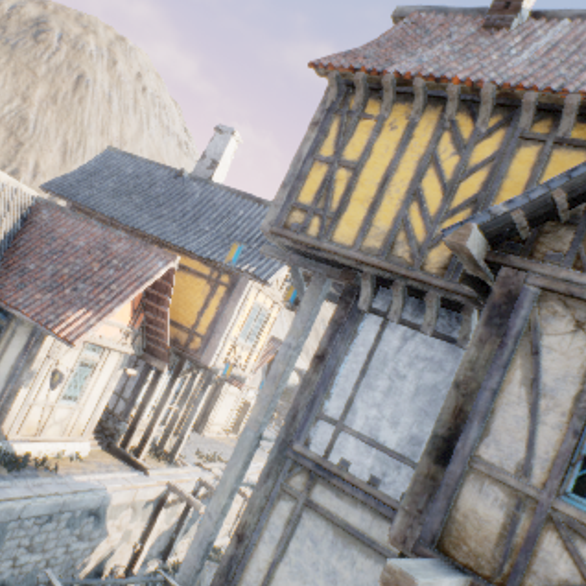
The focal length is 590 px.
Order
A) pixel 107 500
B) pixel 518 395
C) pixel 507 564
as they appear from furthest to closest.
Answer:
pixel 107 500, pixel 518 395, pixel 507 564

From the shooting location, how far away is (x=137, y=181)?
2193 centimetres

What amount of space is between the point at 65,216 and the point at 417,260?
461 inches

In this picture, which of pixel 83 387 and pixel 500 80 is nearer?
pixel 500 80

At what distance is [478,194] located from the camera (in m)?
8.77

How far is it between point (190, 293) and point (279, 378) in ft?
31.4

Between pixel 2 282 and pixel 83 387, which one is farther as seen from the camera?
pixel 83 387

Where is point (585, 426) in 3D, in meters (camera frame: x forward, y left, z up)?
(5.88, -2.53, -1.16)

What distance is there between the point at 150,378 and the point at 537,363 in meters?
15.5

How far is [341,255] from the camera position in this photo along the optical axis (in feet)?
30.5

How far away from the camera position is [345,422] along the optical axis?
9.22 metres

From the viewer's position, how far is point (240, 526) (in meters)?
9.58

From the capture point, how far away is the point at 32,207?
55.5ft

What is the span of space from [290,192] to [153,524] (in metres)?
13.1

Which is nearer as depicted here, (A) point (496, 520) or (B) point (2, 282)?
(A) point (496, 520)

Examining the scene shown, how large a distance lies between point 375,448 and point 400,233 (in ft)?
10.3

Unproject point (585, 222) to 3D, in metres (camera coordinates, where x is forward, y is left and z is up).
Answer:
(6.40, -2.84, 0.74)

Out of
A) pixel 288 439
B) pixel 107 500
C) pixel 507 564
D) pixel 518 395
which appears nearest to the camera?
pixel 507 564

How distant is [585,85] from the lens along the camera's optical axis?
8.38 meters

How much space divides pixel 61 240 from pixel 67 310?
9.96 ft

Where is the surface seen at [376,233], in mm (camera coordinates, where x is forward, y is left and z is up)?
(9245, -1204, 944)

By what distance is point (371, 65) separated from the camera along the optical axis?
978 cm

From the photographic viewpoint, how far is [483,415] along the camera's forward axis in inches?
246
